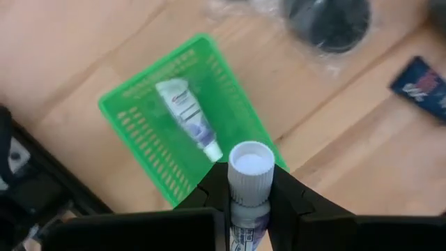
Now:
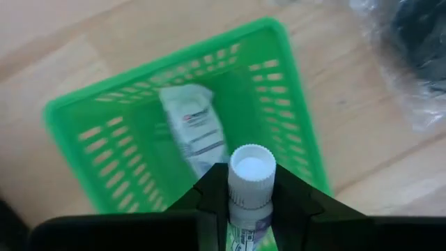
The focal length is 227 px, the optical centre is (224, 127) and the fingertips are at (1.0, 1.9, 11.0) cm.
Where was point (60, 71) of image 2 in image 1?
[96, 87]
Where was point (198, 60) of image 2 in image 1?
[172, 62]
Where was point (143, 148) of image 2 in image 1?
[152, 124]
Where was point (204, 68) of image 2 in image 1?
[178, 67]
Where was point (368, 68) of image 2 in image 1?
[284, 47]
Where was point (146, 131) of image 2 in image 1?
[153, 114]
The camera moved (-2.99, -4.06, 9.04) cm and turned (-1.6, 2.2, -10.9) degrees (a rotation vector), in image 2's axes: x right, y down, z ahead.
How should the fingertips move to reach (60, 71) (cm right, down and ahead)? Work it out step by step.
In image 1: (96, 87)
Lens distortion: small
Without the rotation = (96, 87) rotated by (1.6, -2.2, 10.9) degrees = (94, 54)
Disparity in x = 94 - 60 = 34 px
Pixels from centre = 94 - 224 = -130 px
Depth = (focal length * move right - pixels from centre * move ahead) / disparity = (227 * (-2.99) - (-130) * 9.04) / 34 = (-678.73 - (-1175.2)) / 34 = 496.47 / 34 = 14.6 cm
Right of the camera ~ -10.7 cm
Down from the camera ~ -3.7 cm
Offset = (right, down, depth) - fingertips = (-10.7, -3.7, 14.6) - (1.0, 1.9, 11.0) = (-11.7, -5.6, 3.6) cm
Would closing now pinch that exact spot? no
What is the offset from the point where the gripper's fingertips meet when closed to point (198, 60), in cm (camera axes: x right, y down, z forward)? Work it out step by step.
In image 1: (172, 62)
Lens distortion: small
Without the rotation = (172, 62) rotated by (1.6, -2.2, 10.9) degrees = (176, 45)
Disparity in x = 176 - 198 = -22 px
Pixels from centre = 176 - 224 = -48 px
Depth = (focal length * move right - pixels from centre * move ahead) / disparity = (227 * (-2.99) - (-48) * 9.04) / (-22) = (-678.73 - (-433.92)) / (-22) = -244.81 / (-22) = 11.1 cm
Right of the camera = (x - centre x) * depth / focal length = (198 - 224) * 11.1 / 227 = -1.3 cm
Down from the camera = (y - centre y) * depth / focal length = (60 - 127) * 11.1 / 227 = -3.3 cm
Offset = (right, down, depth) - fingertips = (-1.3, -3.3, 11.1) - (1.0, 1.9, 11.0) = (-2.3, -5.2, 0.1) cm
Would closing now pinch that exact spot? no
